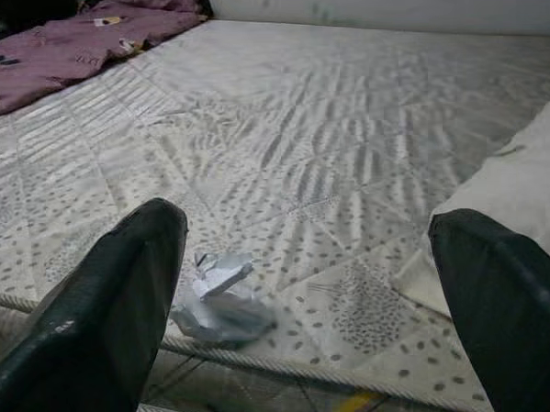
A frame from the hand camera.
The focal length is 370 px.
### Which has more distance from the camera: the spot at pixel (265, 243) or the spot at pixel (46, 62)?
The spot at pixel (46, 62)

### How much further from the lens than the spot at pixel (70, 168) is the spot at pixel (22, 105)?
200 mm

### Camera-to-spot at pixel (268, 65) range?
955 mm

### From the camera, how far is the spot at pixel (519, 292)?
66 mm

### What is the depth value of the spot at pixel (91, 62)?
936 mm

### what is distance between the spot at pixel (46, 62) and the spot at pixel (268, 65)
547 mm

### How far is it from the spot at pixel (22, 105) over to the spot at pixel (70, 168)?
321 mm

### Length of the straight line joining the spot at pixel (91, 62) and the spot at pixel (265, 243)?
794 mm

